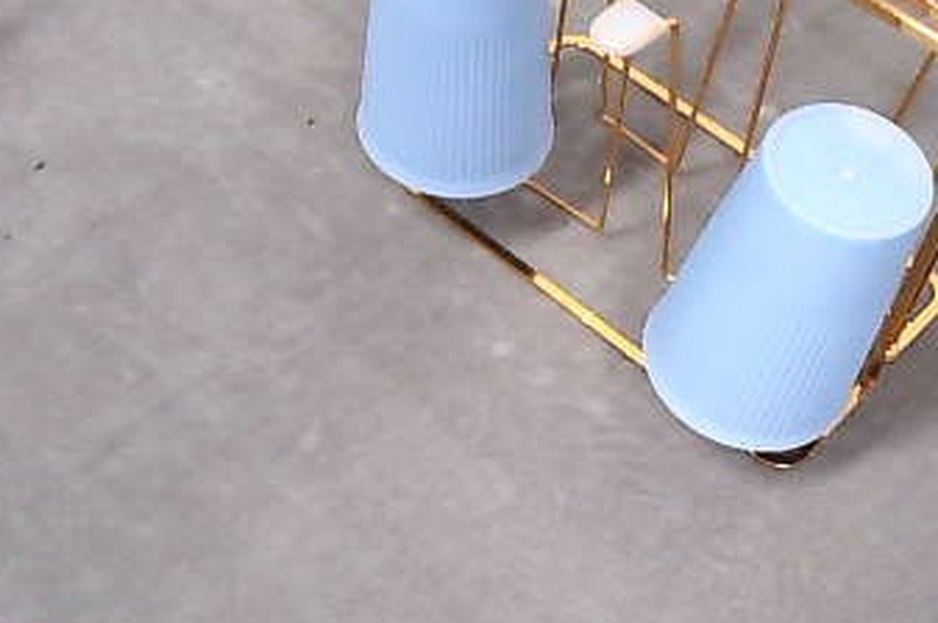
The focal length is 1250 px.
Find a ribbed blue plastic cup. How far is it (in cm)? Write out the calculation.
Pixel: (455, 87)
Edge pixels: (368, 23), (546, 23)
Size in the image = 546 − 368 = 178 px
Actual size ≈ 6.5 cm
Distance = focal length × actual size / size in the image = 1250 × 6.5 / 178 = 45.6 cm
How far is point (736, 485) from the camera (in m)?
0.503
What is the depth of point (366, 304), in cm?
53.3
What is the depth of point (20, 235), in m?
0.538
